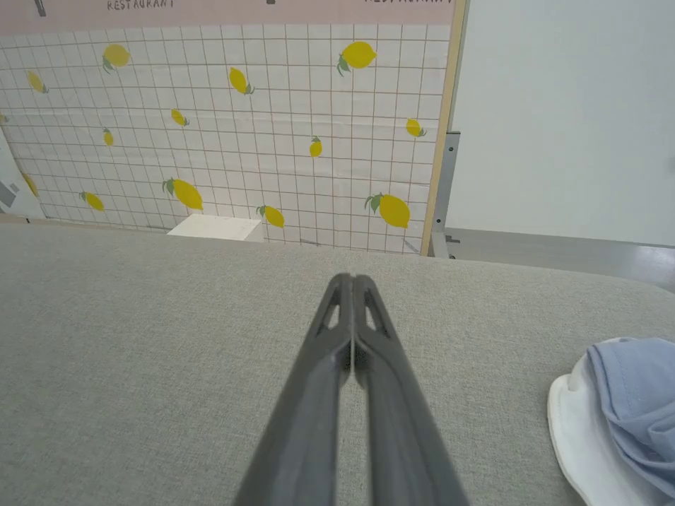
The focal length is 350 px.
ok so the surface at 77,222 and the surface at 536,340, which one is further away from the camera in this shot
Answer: The surface at 77,222.
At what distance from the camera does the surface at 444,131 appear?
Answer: 793 mm.
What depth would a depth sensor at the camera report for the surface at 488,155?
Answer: 959 mm.
